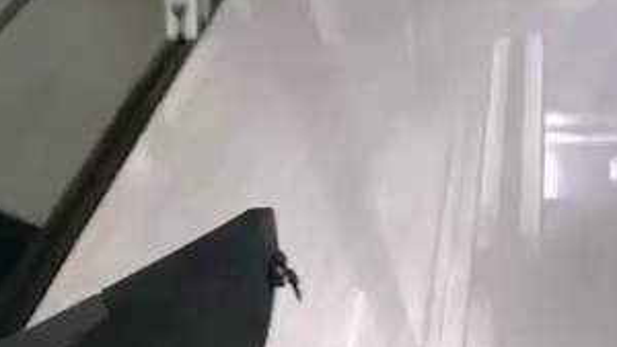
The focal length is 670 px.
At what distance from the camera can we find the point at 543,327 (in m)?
0.22

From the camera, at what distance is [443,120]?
29.3 centimetres

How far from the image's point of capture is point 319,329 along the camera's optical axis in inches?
9.60

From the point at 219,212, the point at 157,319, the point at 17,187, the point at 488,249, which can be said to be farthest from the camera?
the point at 17,187

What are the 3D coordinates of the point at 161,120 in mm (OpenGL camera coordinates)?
(-69, 27, -343)

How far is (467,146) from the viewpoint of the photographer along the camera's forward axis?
11.01 inches

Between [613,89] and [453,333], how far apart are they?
0.444 ft

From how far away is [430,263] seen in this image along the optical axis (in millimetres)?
248

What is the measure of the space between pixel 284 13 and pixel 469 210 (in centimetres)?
17.6

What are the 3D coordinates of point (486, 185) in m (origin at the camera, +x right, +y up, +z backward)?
(0.072, -0.005, -0.263)

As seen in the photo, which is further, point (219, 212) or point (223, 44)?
point (223, 44)

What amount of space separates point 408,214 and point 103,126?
16.8 cm

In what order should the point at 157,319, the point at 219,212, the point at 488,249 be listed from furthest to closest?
1. the point at 219,212
2. the point at 488,249
3. the point at 157,319

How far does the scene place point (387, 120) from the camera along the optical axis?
30.2 cm

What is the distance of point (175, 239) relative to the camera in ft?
0.95

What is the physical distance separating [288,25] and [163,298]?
0.30 meters

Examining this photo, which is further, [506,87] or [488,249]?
[506,87]

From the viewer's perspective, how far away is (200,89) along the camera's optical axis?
1.153 ft

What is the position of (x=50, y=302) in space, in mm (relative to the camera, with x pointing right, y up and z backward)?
(-98, -49, -285)

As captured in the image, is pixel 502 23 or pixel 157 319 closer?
pixel 157 319

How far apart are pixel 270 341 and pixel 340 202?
0.205 feet

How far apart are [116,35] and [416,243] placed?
0.24 meters

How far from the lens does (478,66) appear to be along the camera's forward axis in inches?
12.24
